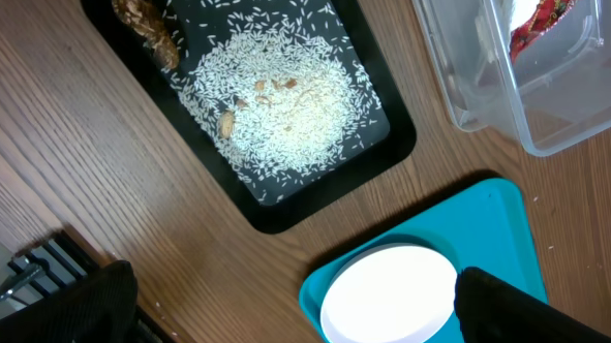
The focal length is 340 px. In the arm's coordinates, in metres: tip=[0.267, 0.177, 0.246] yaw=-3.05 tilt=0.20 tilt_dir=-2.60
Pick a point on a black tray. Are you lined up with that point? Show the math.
Black tray: pixel (272, 218)
Where the gripper would land: (251, 104)
Error right in the picture ≈ 0.017 m
Error up in the picture ≈ -0.123 m
Picture right, in the arm's axes = (cos(yaw), sin(yaw)) = (cos(-3.05), sin(-3.05)) = (-0.996, -0.091)
Picture up, in the arm's axes = (-sin(yaw), cos(yaw)) = (0.091, -0.996)
Move = error right * picture right + error up * picture up = 0.017 * (-0.996, -0.091) + (-0.123) * (0.091, -0.996) = (-0.028, 0.121) m
Goal = tip + move = (0.267, 0.177) + (-0.028, 0.121) = (0.239, 0.298) m
Distance to move = sqrt((-0.028)^2 + 0.121^2) = 0.124 m
Lined up (within 0.02 m)? 0.124 >= 0.02, so no
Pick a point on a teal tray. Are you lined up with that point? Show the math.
Teal tray: pixel (475, 227)
Where the gripper would land: (251, 104)
Error right in the picture ≈ 0.280 m
Error up in the picture ≈ -0.169 m
Picture right, in the arm's axes = (cos(yaw), sin(yaw)) = (cos(-3.05), sin(-3.05)) = (-0.996, -0.091)
Picture up, in the arm's axes = (-sin(yaw), cos(yaw)) = (0.091, -0.996)
Move = error right * picture right + error up * picture up = 0.280 * (-0.996, -0.091) + (-0.169) * (0.091, -0.996) = (-0.294, 0.143) m
Goal = tip + move = (0.267, 0.177) + (-0.294, 0.143) = (-0.027, 0.320) m
Distance to move = sqrt((-0.294)^2 + 0.143^2) = 0.327 m
Lined up (within 0.02 m)? 0.327 >= 0.02, so no
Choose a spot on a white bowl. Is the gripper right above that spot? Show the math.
White bowl: pixel (387, 306)
Where the gripper would land: (251, 104)
Error right in the picture ≈ 0.170 m
Error up in the picture ≈ -0.281 m
Picture right, in the arm's axes = (cos(yaw), sin(yaw)) = (cos(-3.05), sin(-3.05)) = (-0.996, -0.091)
Picture up, in the arm's axes = (-sin(yaw), cos(yaw)) = (0.091, -0.996)
Move = error right * picture right + error up * picture up = 0.170 * (-0.996, -0.091) + (-0.281) * (0.091, -0.996) = (-0.195, 0.264) m
Goal = tip + move = (0.267, 0.177) + (-0.195, 0.264) = (0.072, 0.441) m
Distance to move = sqrt((-0.195)^2 + 0.264^2) = 0.328 m
Lined up (within 0.02 m)? 0.328 >= 0.02, so no
